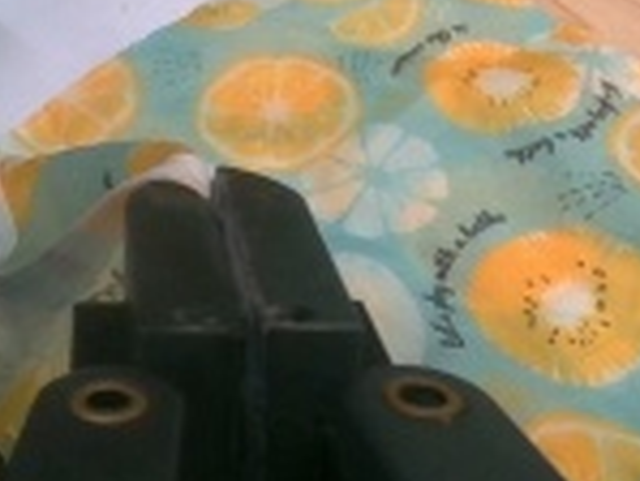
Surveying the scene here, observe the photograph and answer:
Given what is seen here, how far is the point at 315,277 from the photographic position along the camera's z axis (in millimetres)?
111

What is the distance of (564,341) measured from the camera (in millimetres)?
252

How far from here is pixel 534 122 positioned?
29.1cm

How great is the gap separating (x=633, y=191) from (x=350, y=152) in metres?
0.08

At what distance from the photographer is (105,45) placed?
0.34 m

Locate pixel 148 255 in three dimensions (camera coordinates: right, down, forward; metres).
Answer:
(-0.021, 0.002, 0.112)

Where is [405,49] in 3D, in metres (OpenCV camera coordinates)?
(0.027, -0.063, 0.317)

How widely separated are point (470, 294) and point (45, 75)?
17.0cm

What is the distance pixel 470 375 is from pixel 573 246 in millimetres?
49

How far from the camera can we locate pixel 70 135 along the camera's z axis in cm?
29.9

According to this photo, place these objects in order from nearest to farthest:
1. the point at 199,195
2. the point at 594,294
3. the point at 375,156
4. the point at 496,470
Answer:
the point at 496,470 → the point at 199,195 → the point at 594,294 → the point at 375,156

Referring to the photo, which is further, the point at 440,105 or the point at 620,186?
the point at 440,105

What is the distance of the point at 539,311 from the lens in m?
0.26

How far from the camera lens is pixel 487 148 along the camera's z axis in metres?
0.29

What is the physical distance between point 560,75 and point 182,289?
0.23 metres

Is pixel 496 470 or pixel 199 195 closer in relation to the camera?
pixel 496 470

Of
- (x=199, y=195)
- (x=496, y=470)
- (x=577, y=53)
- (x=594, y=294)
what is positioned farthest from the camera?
(x=577, y=53)

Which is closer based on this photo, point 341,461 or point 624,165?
point 341,461

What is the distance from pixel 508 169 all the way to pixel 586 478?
0.09 metres

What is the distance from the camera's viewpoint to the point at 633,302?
0.26 meters

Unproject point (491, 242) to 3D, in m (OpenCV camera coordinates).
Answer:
(0.045, 0.000, 0.271)

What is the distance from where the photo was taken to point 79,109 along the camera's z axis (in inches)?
11.96

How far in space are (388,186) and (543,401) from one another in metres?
0.08
